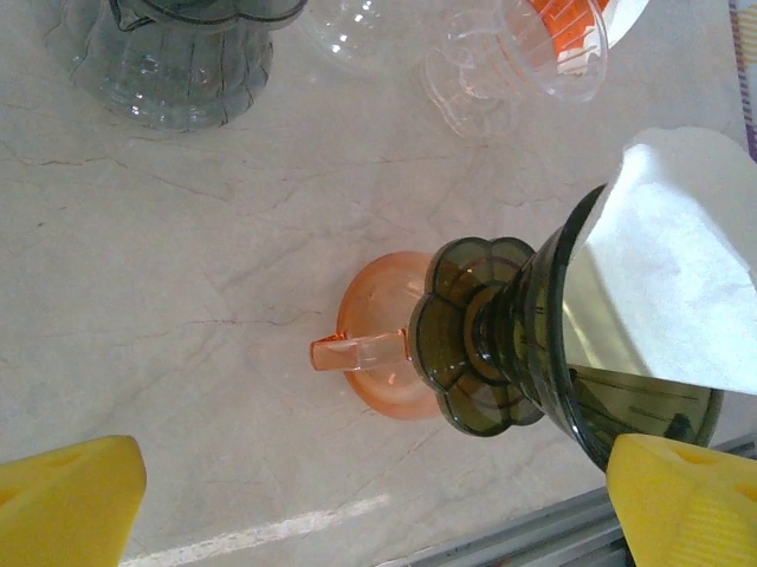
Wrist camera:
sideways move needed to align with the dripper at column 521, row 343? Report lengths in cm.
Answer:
right by 5.2 centimeters
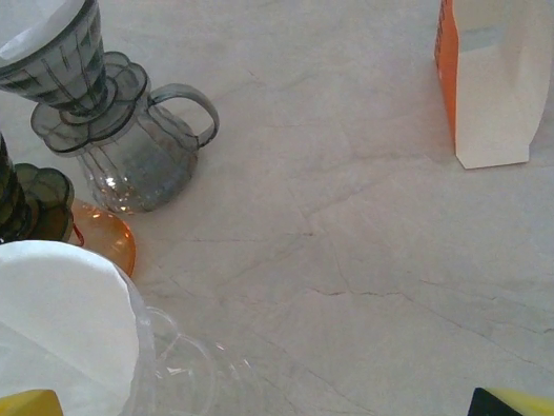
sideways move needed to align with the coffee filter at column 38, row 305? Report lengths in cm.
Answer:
left by 8.8 centimeters
